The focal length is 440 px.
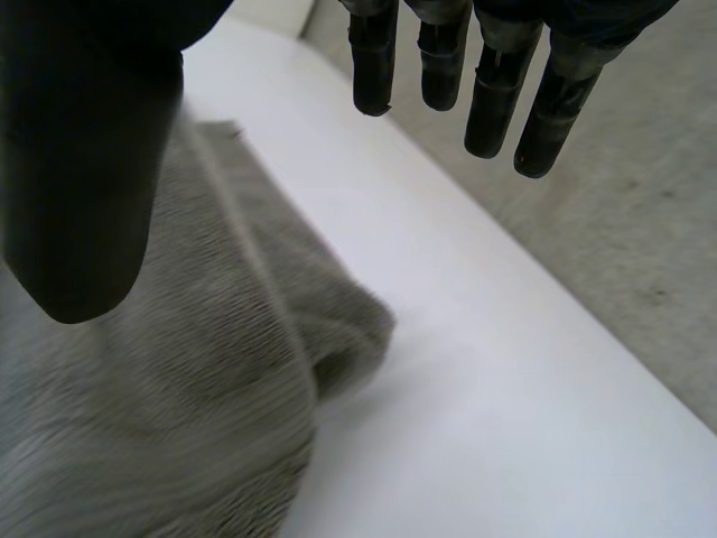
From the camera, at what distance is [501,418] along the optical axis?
0.337 metres

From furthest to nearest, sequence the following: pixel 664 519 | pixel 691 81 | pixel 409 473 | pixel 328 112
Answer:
pixel 328 112, pixel 691 81, pixel 664 519, pixel 409 473

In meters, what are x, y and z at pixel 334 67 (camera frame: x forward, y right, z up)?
(0.845, -0.039, 0.379)

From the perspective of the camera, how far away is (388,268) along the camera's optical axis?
1.419 feet

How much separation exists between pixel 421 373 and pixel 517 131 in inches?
17.34

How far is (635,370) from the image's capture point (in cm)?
52.8

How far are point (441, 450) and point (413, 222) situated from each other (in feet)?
0.978

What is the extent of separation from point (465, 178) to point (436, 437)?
1.601 ft

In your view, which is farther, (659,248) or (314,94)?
(314,94)

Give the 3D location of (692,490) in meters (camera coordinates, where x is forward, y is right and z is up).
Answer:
(0.400, 0.309, -0.206)

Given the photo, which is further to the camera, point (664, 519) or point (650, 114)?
point (650, 114)

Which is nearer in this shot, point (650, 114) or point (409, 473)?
point (409, 473)

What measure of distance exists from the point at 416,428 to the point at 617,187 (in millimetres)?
441

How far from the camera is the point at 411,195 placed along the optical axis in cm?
58.6

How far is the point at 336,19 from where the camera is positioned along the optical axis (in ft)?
2.736

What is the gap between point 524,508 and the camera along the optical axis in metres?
0.282

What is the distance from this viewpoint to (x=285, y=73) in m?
0.709

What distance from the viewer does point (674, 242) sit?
51.7cm

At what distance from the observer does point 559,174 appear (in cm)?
59.7

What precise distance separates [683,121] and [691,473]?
37.6cm

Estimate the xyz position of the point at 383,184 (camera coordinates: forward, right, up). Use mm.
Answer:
(569, 37, 104)

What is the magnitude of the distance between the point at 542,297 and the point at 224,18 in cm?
69.4

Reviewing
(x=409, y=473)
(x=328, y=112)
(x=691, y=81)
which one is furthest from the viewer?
(x=328, y=112)
